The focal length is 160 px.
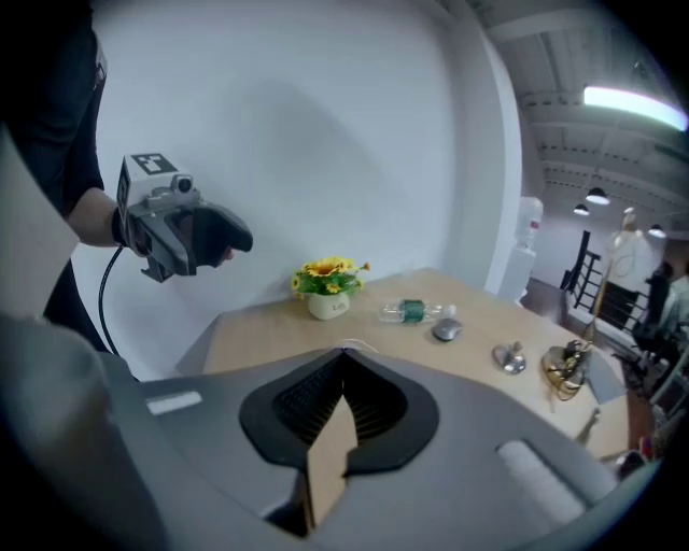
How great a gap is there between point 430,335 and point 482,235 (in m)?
0.808

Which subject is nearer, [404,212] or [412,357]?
[412,357]

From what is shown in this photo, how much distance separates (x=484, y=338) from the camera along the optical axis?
0.348 metres

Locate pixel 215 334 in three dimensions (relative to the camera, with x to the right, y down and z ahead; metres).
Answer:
(-0.374, 0.182, 0.377)

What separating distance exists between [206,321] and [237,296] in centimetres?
15.7

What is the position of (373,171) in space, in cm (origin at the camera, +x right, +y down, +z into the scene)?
(10.3, -37.5, 55.2)

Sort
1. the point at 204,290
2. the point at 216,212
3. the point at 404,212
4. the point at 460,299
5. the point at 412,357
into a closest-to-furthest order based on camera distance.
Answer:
the point at 216,212
the point at 412,357
the point at 204,290
the point at 460,299
the point at 404,212

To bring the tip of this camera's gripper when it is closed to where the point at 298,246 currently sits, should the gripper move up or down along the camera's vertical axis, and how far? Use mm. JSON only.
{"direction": "up", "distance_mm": 135}

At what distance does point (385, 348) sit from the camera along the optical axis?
1.186 ft

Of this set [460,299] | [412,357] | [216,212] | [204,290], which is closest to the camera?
[216,212]

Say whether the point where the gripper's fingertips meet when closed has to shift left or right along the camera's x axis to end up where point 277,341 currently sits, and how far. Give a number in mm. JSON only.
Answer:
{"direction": "left", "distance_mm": 168}

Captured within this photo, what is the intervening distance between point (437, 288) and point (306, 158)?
2.264 ft

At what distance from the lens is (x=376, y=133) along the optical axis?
503mm

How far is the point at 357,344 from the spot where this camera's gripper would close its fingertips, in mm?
299

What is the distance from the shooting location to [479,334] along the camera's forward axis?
36.7cm

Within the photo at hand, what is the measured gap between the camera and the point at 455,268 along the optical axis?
3.163 ft

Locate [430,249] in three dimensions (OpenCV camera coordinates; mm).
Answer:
(467, -122, 837)

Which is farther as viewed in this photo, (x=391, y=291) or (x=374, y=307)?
(x=391, y=291)

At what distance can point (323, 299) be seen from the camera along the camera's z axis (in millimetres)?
448

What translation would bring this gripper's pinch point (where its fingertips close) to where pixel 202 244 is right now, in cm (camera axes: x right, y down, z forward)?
(-18.0, -8.7, 6.4)

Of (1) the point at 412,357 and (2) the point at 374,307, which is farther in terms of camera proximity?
(2) the point at 374,307

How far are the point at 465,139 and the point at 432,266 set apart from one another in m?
0.829

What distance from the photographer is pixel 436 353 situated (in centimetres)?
33.1

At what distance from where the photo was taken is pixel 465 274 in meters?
0.918

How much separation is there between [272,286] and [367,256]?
38.6 cm

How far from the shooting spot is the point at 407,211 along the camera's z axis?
0.683 m

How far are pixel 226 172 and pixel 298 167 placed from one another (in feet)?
0.715
